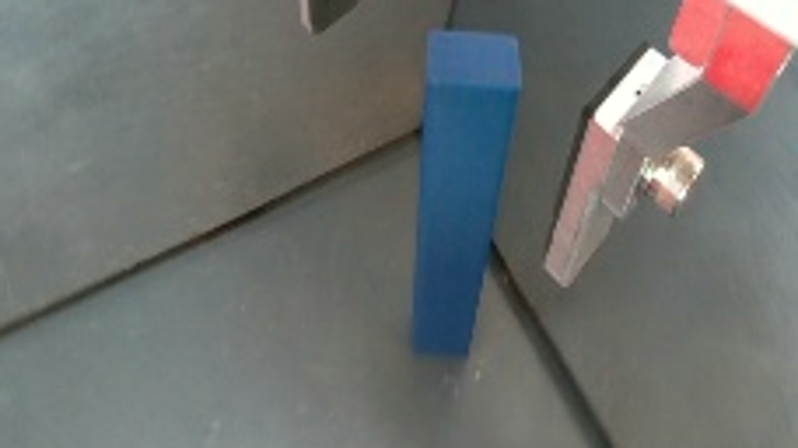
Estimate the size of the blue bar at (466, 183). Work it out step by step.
Real size ~ 14.6 cm
Edge pixels: (455, 356), (476, 35)
Size in pixels = sqrt((476 - 455)**2 + (356 - 35)**2) = 322 px
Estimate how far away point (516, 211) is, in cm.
32.0
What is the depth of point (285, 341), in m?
0.305
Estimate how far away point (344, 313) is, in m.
0.314
